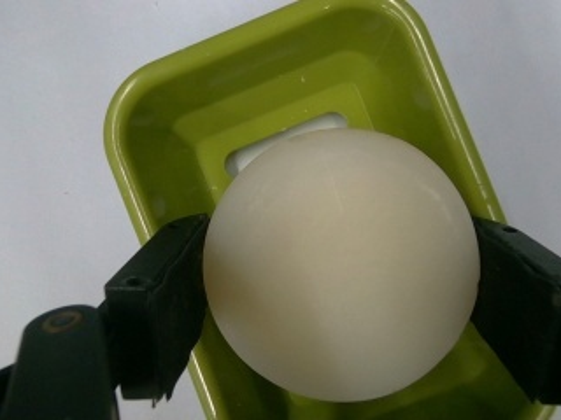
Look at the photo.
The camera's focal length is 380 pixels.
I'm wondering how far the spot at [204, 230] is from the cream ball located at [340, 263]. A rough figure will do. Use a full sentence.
Between the cream ball located at [340, 263] and the spot at [204, 230], the distance is 3cm.
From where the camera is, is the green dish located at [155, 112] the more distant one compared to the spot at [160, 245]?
yes
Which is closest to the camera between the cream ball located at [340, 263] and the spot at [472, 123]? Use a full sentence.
Of the cream ball located at [340, 263] and the spot at [472, 123], the shallower in depth is the cream ball located at [340, 263].
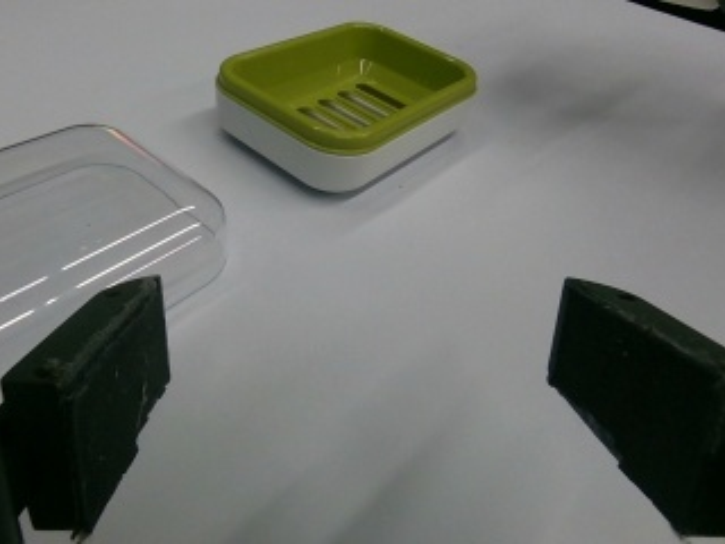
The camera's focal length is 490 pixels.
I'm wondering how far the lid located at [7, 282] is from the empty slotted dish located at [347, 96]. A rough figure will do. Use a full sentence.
Between the empty slotted dish located at [347, 96] and the lid located at [7, 282], the distance is 21cm.
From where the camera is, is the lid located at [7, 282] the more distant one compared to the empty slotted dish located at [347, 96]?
no
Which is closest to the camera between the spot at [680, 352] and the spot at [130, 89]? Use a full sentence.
Of the spot at [680, 352] and the spot at [130, 89], the shallower in depth is the spot at [680, 352].
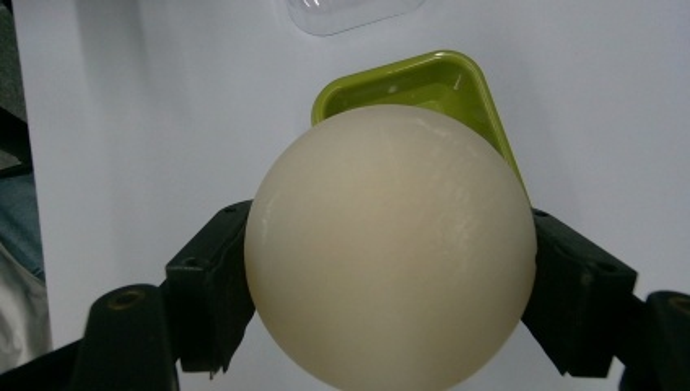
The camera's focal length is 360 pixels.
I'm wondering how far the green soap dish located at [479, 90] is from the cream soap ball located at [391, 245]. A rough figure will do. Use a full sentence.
Between the cream soap ball located at [391, 245] and the green soap dish located at [479, 90], the distance is 14cm.
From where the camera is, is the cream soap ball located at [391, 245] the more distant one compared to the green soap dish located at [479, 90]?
no
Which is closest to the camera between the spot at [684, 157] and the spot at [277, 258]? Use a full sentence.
Of the spot at [684, 157] and the spot at [277, 258], the shallower in depth is the spot at [277, 258].
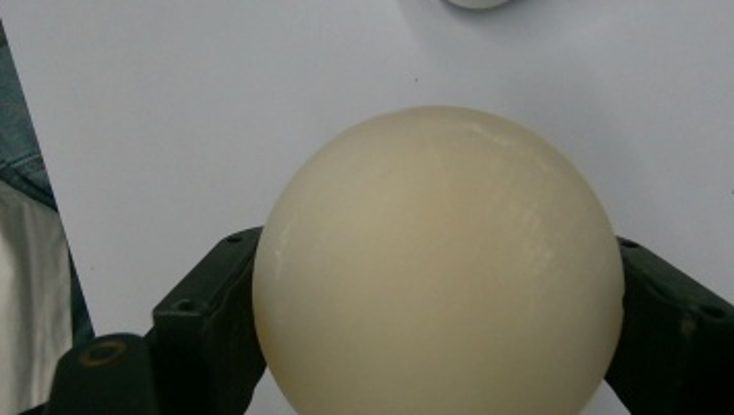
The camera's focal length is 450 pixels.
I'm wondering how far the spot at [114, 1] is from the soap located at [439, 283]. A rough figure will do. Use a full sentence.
Between the soap located at [439, 283] and the spot at [114, 1], the distance is 22cm.
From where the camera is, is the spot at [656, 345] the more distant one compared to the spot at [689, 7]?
no
